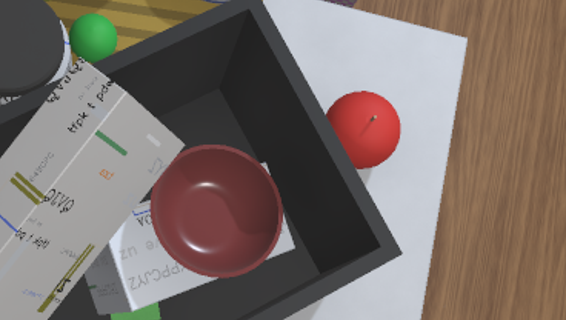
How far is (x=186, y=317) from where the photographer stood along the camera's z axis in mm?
684

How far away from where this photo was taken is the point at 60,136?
48.2 centimetres

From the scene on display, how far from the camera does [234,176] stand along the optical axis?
0.596 m

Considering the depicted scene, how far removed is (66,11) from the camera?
0.727 meters

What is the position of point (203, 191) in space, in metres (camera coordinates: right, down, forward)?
(-0.055, 0.022, 0.593)

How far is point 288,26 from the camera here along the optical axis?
765 mm

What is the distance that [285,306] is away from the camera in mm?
533

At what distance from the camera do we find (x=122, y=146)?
0.505 m

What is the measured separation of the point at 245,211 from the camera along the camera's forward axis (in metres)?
0.597

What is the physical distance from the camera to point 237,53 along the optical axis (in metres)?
0.642
